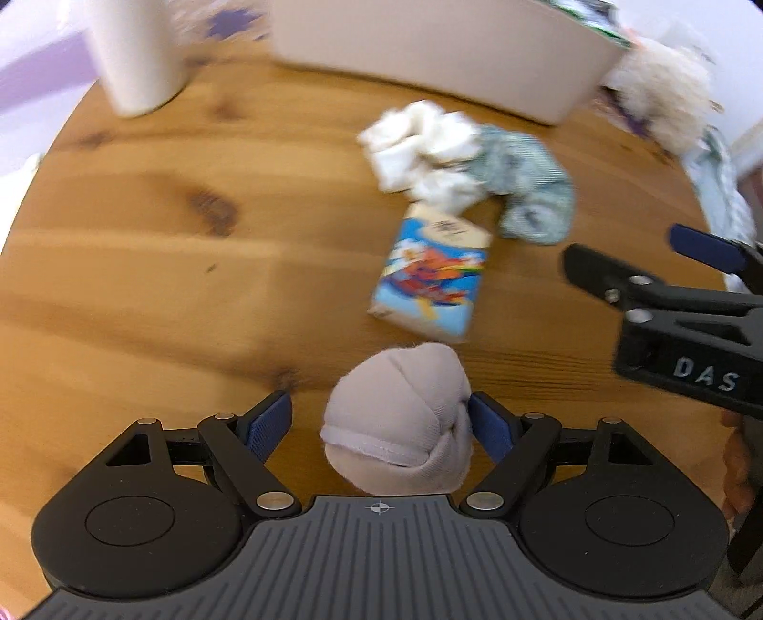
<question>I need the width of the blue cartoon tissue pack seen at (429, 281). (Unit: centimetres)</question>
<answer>approx. 4.7 centimetres</answer>
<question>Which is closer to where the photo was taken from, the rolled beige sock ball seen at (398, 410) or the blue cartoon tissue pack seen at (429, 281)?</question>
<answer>the rolled beige sock ball</answer>
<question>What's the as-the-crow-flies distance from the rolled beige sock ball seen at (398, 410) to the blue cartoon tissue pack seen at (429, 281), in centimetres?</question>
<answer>approx. 7.3 centimetres</answer>
